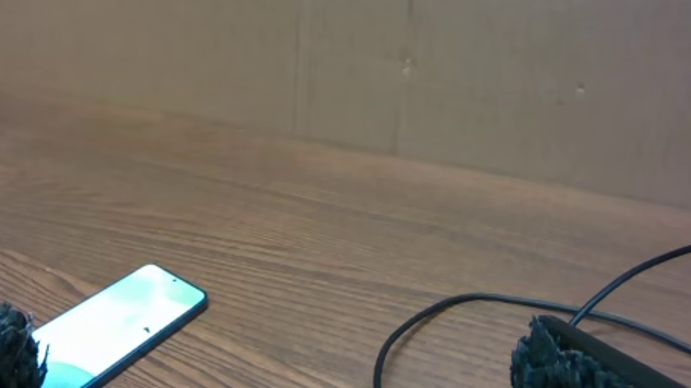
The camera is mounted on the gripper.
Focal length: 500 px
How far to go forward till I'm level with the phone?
20.4 cm
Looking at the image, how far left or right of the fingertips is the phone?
Left 12.0 cm
